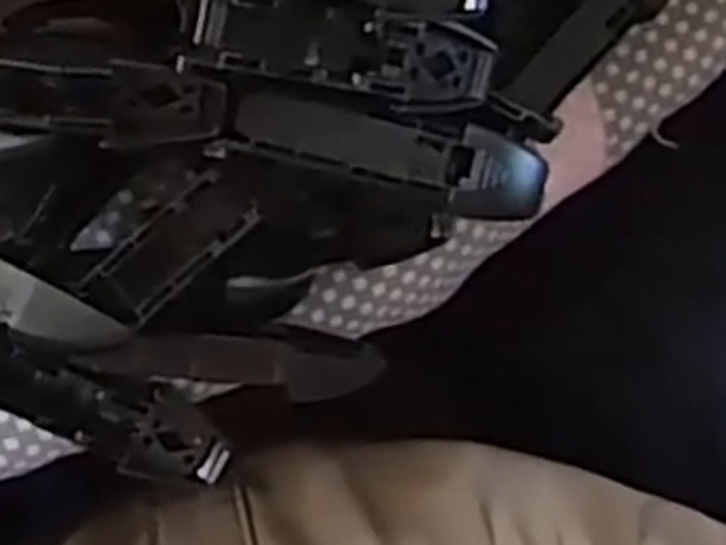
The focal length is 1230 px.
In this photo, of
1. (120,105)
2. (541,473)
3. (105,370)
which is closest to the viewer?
(120,105)

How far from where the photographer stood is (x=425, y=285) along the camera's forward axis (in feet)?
0.97

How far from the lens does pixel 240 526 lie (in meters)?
0.33

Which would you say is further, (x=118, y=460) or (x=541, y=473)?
(x=541, y=473)

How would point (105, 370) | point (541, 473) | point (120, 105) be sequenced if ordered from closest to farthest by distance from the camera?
1. point (120, 105)
2. point (105, 370)
3. point (541, 473)

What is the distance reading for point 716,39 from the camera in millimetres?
304

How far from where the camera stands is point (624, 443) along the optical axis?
379mm

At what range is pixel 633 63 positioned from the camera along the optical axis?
0.30 metres

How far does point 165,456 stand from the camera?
10.76 inches

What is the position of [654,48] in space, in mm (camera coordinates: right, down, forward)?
(68, -53, 300)

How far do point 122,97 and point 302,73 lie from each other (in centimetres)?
3.4

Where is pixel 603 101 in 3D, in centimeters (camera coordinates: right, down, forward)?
(5.6, -4.1, 30.0)

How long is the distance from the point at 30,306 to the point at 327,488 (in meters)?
0.13

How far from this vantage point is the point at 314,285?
28.3 cm

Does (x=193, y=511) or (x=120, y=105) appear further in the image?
(x=193, y=511)

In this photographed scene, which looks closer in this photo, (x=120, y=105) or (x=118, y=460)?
(x=120, y=105)

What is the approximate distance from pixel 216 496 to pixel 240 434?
2.2 cm

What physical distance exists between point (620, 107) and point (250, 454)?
13.6cm

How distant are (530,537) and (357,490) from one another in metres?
0.05

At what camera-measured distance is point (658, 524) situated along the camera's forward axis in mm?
306

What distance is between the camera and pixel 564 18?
272 millimetres

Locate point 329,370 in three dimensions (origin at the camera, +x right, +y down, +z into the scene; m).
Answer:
(-0.007, 0.021, 0.269)

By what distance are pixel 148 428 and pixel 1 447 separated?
33 millimetres
